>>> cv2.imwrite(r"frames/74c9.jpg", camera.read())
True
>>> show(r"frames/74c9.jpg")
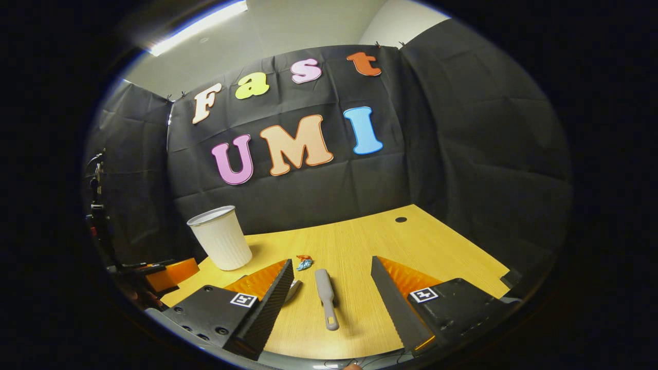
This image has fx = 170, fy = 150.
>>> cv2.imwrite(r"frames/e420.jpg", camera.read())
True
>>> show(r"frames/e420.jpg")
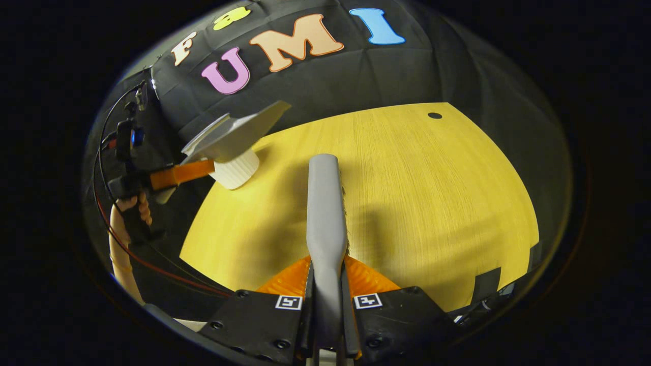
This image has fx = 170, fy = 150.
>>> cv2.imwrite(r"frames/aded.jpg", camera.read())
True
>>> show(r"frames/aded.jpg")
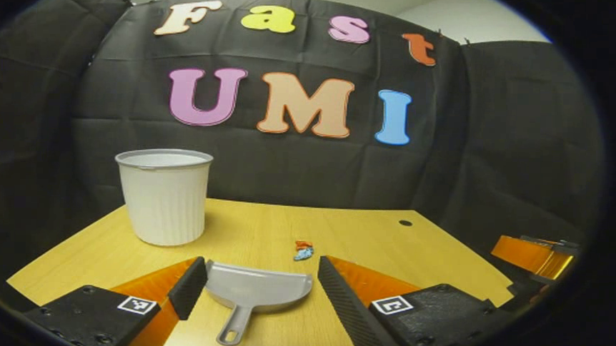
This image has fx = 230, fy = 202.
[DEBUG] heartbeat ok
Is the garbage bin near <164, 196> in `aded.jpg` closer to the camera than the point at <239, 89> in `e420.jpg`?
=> Yes
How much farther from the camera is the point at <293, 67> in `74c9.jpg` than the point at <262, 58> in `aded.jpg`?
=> 4.8in
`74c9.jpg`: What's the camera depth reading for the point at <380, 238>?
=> Approx. 24.8in
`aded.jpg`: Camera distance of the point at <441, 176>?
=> Approx. 31.1in
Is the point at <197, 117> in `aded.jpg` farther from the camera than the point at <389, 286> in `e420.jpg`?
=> Yes
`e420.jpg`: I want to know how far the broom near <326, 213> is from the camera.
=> Approx. 4.8in
